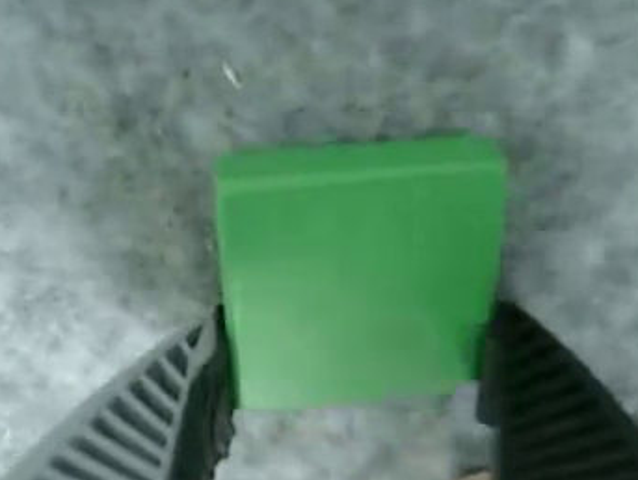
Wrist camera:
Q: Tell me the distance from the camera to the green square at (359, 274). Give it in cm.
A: 10.4 centimeters
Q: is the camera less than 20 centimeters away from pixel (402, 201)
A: yep
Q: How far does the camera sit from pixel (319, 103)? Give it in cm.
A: 10.0 centimeters
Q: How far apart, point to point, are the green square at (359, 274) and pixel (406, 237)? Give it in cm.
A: 0.8 centimeters
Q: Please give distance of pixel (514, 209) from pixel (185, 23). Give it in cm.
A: 4.8 centimeters
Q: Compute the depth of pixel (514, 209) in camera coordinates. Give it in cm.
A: 10.9 centimeters
